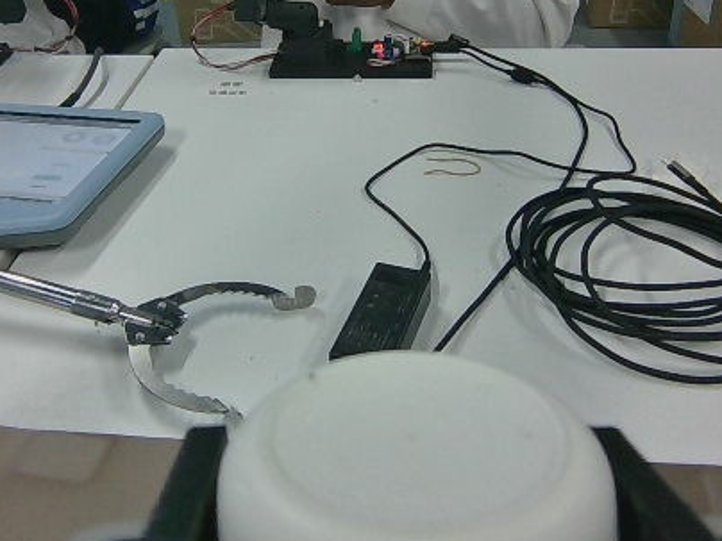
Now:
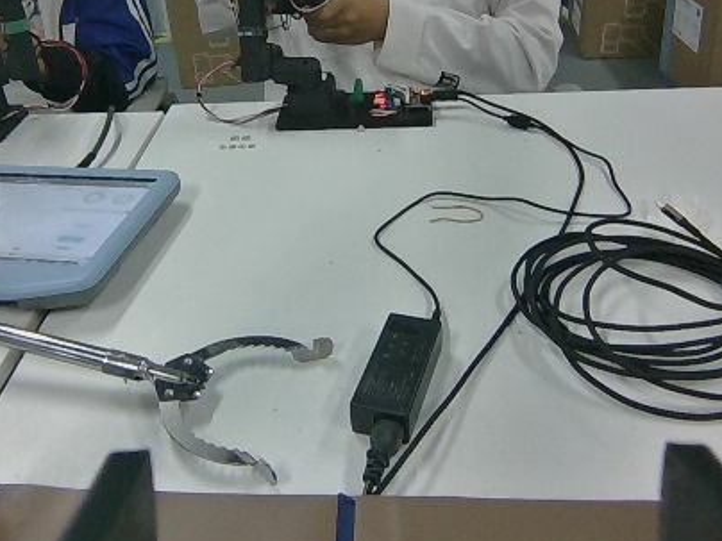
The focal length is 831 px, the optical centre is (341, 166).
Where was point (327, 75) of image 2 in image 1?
[324, 22]
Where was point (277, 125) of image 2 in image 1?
[271, 72]
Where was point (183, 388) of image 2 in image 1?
[154, 332]
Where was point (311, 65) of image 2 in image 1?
[308, 10]
